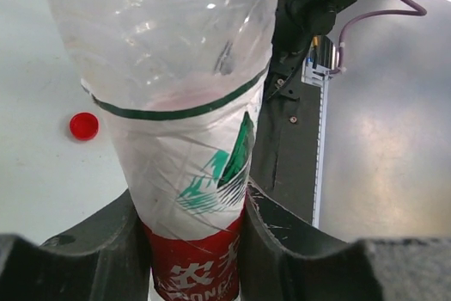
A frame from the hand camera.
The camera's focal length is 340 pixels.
Which direction, left or right from the camera's perspective, does the bottle located at 163,9 travel if someone pushes it directly toward the red cap located at 85,124? left
Which direction, left or right as seen by the camera, moves the bottle located at 163,9 horizontally farther from the red cap located at 85,124? right
